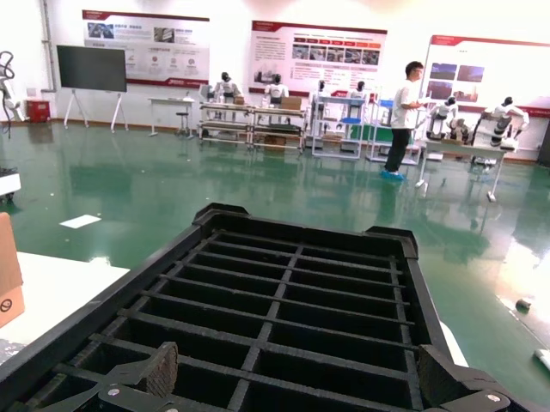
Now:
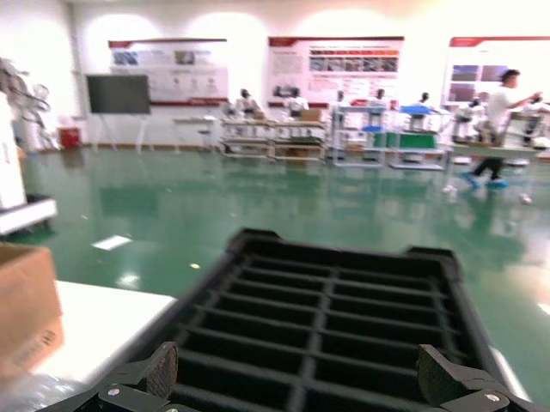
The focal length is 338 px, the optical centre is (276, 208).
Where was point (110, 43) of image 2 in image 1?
[84, 13]
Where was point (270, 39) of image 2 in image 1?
[254, 22]
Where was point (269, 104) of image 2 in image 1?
[250, 89]
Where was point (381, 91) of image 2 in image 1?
[361, 83]
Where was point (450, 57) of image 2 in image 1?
[430, 55]
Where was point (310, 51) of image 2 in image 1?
[294, 38]
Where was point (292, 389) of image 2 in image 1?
[249, 351]
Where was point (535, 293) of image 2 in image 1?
[495, 285]
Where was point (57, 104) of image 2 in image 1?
[24, 74]
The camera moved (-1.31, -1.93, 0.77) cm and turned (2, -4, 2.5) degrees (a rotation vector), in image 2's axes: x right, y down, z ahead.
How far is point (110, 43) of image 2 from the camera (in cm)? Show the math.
In image 1: (84, 13)
Lens distortion: small
Corrected for the turn = (84, 13) rotated by (-2, 4, -2.5) degrees = (110, 43)
Shift in x = 110 - 110 = 0 px, too small to triangulate
Depth ≈ 675.9 cm
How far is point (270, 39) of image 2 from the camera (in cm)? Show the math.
In image 1: (254, 22)
Lens distortion: small
Corrected for the turn = (254, 22) rotated by (-2, 4, -2.5) degrees = (270, 38)
Shift in y = 38 - 39 = -1 px, too small to triangulate
Depth ≈ 637.0 cm
